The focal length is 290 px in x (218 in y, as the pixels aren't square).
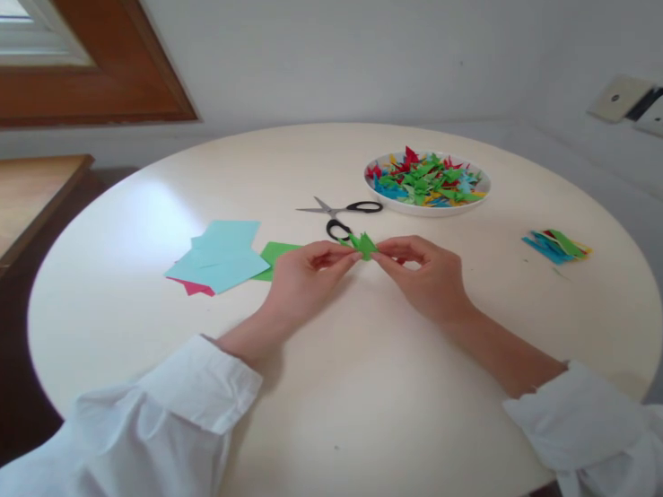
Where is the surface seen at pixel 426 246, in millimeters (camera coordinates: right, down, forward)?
(88, -3, 257)

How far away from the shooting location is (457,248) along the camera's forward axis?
1.224 feet

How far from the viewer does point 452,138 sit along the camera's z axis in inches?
24.10

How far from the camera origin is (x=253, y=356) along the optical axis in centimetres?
24.1

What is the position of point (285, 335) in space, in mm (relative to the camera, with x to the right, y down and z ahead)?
(-37, 97, 253)

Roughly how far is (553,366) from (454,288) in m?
0.10

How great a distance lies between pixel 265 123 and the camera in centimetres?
76.3

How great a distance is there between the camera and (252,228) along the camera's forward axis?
41.1 centimetres

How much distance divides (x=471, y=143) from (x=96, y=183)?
822 mm

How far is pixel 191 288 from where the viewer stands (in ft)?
1.13

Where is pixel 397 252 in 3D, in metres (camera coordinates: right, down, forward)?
(0.068, 0.004, 0.288)

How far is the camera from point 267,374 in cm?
25.3

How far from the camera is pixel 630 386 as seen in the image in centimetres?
24.3

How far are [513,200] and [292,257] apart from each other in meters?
0.38

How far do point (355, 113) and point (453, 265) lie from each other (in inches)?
27.35

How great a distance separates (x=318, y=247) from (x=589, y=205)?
0.45 metres

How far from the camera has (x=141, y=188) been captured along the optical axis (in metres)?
0.50

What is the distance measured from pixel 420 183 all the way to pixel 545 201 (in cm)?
21.7
